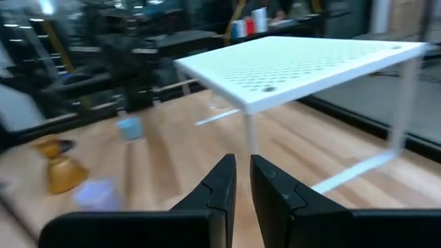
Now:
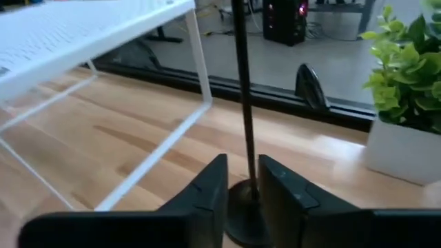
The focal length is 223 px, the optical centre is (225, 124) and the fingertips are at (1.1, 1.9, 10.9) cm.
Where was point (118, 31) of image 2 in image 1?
[350, 69]
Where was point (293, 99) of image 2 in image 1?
out of view
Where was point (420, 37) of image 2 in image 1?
out of view
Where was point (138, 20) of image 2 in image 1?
[369, 61]
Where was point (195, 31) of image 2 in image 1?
[411, 77]
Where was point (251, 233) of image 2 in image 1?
out of view
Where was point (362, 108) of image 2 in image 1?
out of view
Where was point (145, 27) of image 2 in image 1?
[369, 68]
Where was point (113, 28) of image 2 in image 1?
[346, 66]
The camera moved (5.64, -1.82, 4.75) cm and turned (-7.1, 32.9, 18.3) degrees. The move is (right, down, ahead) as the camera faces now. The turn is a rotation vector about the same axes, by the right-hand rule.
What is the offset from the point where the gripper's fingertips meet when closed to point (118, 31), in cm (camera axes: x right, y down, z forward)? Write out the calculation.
In image 1: (350, 69)
Lens distortion: small
With the camera's turn undone = (350, 69) rotated by (7.1, -32.9, -18.3) degrees = (189, 31)
Disparity in x = 189 - 118 = 71 px
Pixels from centre = 189 - 225 = -36 px
Depth = (focal length * move right - pixels from centre * move ahead) / disparity = (223 * 5.64 - (-36) * 4.75) / 71 = (1257.72 - (-171)) / 71 = 1428.72 / 71 = 20.1 cm
Right of the camera = (x - centre x) * depth / focal length = (118 - 225) * 20.1 / 223 = -9.6 cm
Down from the camera = (y - centre y) * depth / focal length = (31 - 124) * 20.1 / 223 = -8.4 cm
From the fingertips = (right, down, depth) - fingertips = (-9.6, -8.4, 20.1) - (1.1, 1.9, 10.9) = (-10.7, -10.3, 9.2) cm
If I closed now, would that point be between the fingertips? no
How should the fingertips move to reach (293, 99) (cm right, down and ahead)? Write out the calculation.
In image 1: out of view, so can't triangulate
Depth ~ 31.5 cm
Right of the camera ~ 9.8 cm
Down from the camera ~ -3.6 cm
From the fingertips = (right, down, depth) - fingertips = (9.8, -3.6, 31.5) - (1.1, 1.9, 10.9) = (8.7, -5.5, 20.6) cm
If I closed now, would that point be between the fingertips? no
